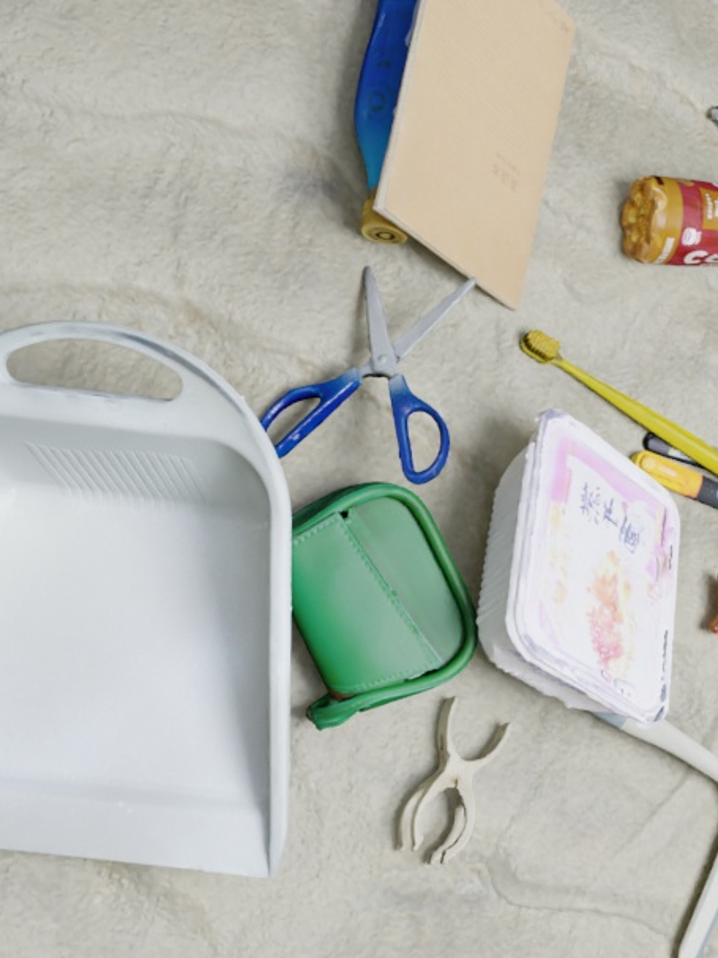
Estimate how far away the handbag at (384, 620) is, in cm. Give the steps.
Opposite edges: (370, 482), (370, 710)
Actual span ≈ 13.6 cm
Span in the image = 710 - 482 = 228 px
Focal length ≈ 1450 px
Depth = focal length * actual span / span in the image = 1450 * 13.6 / 228 = 86.5 cm
